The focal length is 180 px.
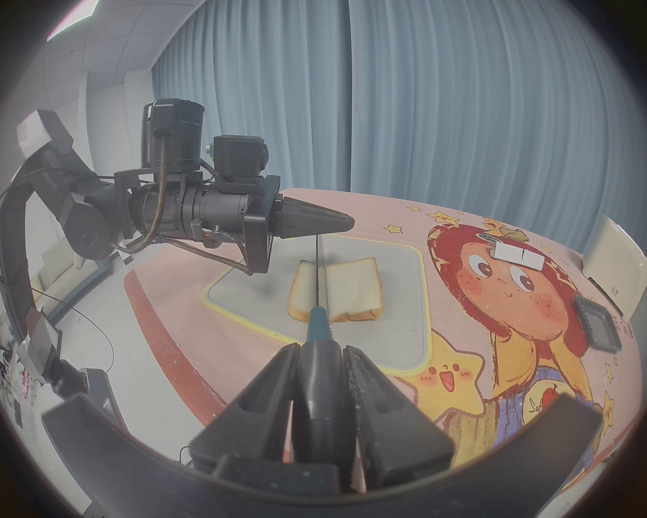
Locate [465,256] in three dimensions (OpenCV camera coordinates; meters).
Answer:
(0.228, -0.004, 0.237)

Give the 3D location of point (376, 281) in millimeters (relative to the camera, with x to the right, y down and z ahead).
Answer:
(54, 23, 179)

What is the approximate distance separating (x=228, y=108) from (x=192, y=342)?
166.3 cm

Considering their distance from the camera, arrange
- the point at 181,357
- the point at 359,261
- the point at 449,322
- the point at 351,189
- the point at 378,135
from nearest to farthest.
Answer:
the point at 181,357, the point at 449,322, the point at 359,261, the point at 378,135, the point at 351,189

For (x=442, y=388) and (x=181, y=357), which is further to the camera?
(x=181, y=357)

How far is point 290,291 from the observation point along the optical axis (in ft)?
0.598

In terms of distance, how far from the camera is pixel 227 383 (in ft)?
0.353

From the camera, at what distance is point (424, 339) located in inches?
5.32

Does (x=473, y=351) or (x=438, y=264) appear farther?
(x=438, y=264)

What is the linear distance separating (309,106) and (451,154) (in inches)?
30.70

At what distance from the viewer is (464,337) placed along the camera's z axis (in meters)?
0.132

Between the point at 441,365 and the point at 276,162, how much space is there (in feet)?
4.472

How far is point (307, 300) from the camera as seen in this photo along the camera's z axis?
171 millimetres

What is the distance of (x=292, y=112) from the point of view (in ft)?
2.853

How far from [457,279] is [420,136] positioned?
32.20 inches

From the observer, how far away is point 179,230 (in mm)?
120

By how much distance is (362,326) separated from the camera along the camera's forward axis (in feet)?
0.497
